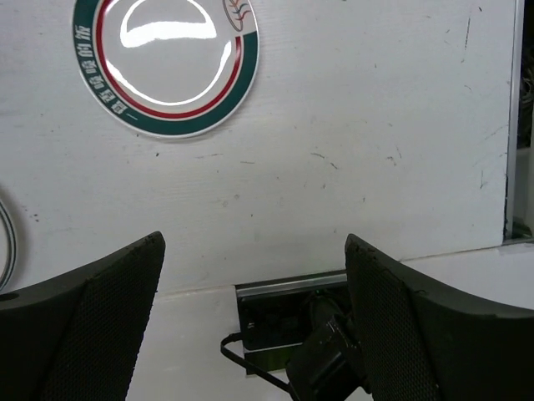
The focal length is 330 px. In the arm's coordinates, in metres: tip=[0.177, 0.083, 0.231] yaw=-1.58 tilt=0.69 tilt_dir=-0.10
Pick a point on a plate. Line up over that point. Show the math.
Plate: at (169, 66)
Spot straight below the gripper: (247, 181)
Offset right in the image ≈ -0.079 m
Offset up in the image ≈ 0.119 m
Image right, in the arm's axes = (cos(yaw), sin(yaw)) = (cos(-1.58), sin(-1.58)) = (-0.009, -1.000)
Image up, in the arm's axes = (-sin(yaw), cos(yaw)) = (1.000, -0.009)
Move = offset right * image right + offset up * image up = -0.079 * (-0.009, -1.000) + 0.119 * (1.000, -0.009) = (0.120, 0.078) m
Target = tip + move = (0.177, 0.083) + (0.120, 0.078) = (0.297, 0.161) m
Distance to move = sqrt(0.120^2 + 0.078^2) = 0.143 m
Lined up already (within 0.02 m)? 0.143 >= 0.02, so no
